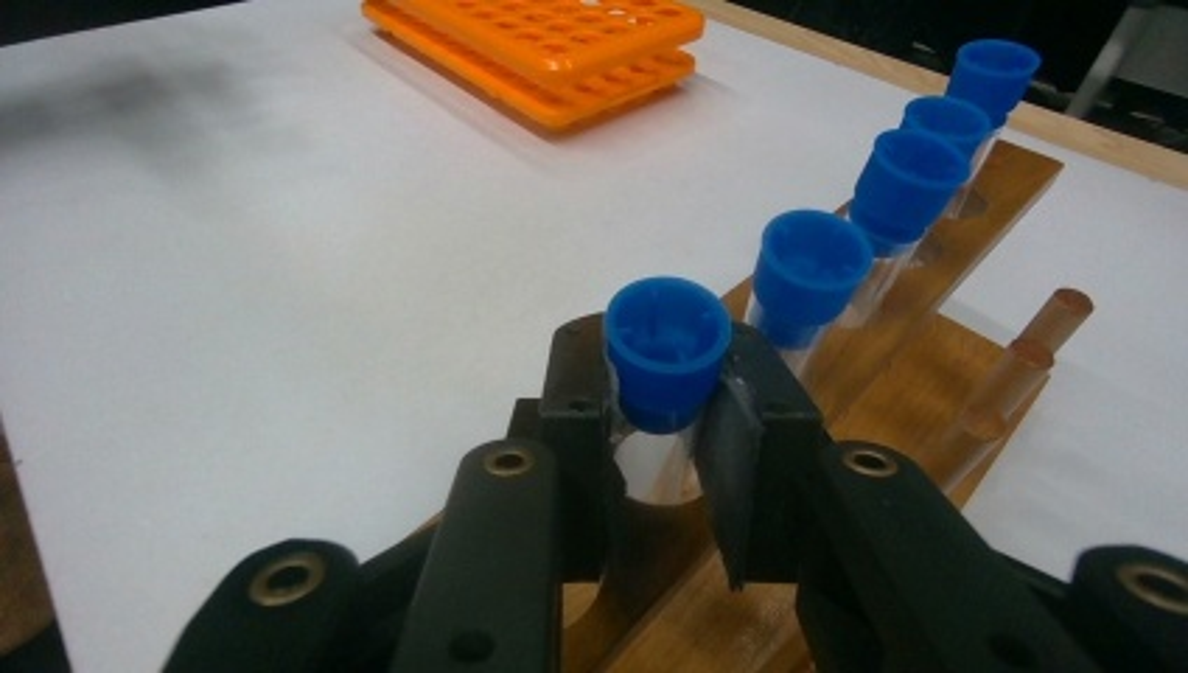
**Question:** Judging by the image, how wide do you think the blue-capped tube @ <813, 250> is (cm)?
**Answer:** 1.2

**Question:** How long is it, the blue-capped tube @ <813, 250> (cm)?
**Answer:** 1.9

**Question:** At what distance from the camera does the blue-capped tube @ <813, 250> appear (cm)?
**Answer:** 8.0

